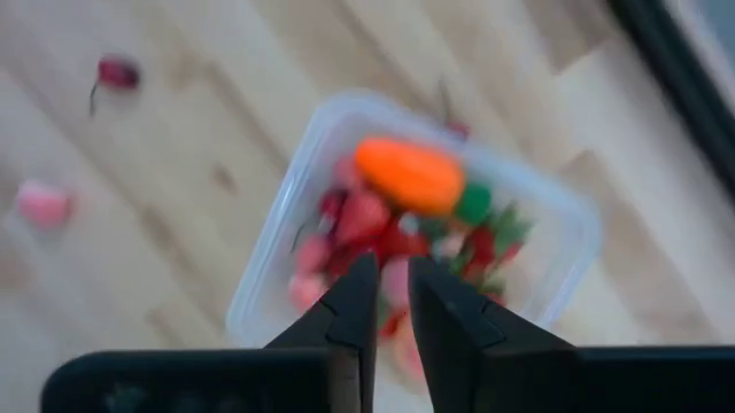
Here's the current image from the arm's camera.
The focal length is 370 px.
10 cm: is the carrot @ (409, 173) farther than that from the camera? yes
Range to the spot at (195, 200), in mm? It's about 278 mm away.
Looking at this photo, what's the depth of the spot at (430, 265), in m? Roughly 0.097 m from the viewpoint.
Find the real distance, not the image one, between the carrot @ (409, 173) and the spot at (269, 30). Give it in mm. I'd say 138 mm.
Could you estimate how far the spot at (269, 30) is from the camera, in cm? 25.4 cm or so.
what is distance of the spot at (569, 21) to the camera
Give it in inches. Roughly 9.6 in.
